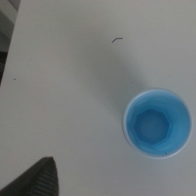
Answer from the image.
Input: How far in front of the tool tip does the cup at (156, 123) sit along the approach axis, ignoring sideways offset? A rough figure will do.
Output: 216 millimeters
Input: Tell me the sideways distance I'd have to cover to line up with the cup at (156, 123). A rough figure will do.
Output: 29 millimeters to the right
